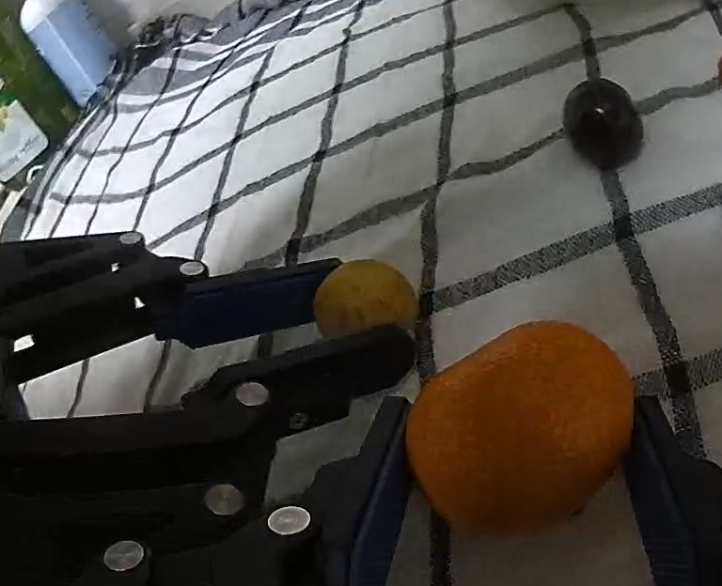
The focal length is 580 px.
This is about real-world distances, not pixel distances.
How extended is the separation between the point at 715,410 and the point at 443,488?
6.6cm

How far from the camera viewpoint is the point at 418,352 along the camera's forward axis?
0.162 meters

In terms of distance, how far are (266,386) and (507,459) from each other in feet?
0.183

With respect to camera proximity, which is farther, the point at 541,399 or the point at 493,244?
the point at 493,244

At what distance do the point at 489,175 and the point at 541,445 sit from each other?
0.398 ft

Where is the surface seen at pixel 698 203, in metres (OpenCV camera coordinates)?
(0.095, -0.025, 0.143)

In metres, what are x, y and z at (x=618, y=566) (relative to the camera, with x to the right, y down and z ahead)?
(0.050, 0.059, 0.103)

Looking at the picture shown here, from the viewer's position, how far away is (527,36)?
0.237 metres

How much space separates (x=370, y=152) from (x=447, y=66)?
0.060 meters

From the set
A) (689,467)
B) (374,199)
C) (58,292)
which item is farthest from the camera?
(374,199)

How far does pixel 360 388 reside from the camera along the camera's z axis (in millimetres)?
143

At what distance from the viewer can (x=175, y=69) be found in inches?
16.80

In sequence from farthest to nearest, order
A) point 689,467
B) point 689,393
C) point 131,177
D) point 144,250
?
point 131,177, point 144,250, point 689,393, point 689,467

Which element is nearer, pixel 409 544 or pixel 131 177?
pixel 409 544

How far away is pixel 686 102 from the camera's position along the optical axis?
16.8 cm

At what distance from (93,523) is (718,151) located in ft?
0.620

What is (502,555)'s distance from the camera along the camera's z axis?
11.7 centimetres

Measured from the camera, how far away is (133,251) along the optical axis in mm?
164

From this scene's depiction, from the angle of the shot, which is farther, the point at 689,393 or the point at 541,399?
the point at 689,393

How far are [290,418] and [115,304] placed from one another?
5.8 cm

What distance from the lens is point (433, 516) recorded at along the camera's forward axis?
13.1 cm

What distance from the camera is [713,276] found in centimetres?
12.9

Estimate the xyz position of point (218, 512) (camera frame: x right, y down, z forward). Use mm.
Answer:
(-27, 38, 97)
